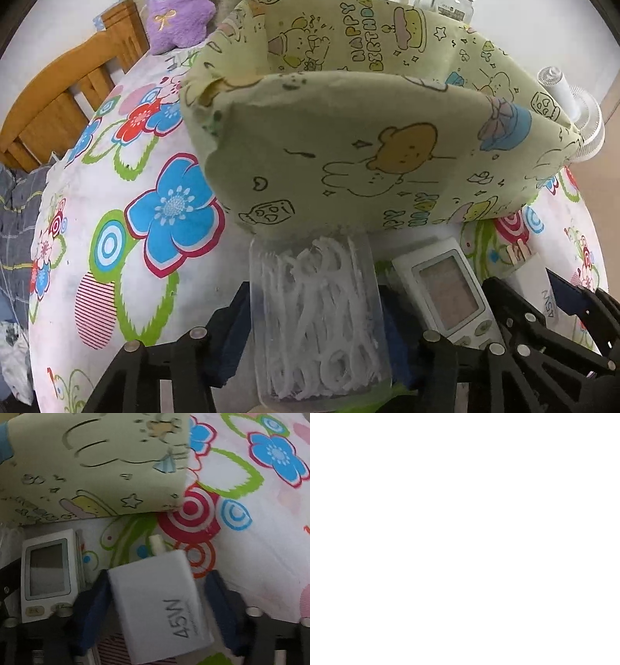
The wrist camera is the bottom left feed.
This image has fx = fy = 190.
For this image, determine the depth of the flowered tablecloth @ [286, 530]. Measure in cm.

Its depth is about 13.3 centimeters.

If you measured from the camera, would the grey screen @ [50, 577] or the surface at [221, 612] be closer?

It looks like the surface at [221, 612] is nearer.

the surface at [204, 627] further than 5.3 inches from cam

No

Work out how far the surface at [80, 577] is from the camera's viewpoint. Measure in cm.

Maybe 11.6 centimeters.

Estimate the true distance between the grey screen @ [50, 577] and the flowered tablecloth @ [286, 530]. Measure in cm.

About 17.8 centimeters, straight-line.

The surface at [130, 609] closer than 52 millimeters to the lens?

No

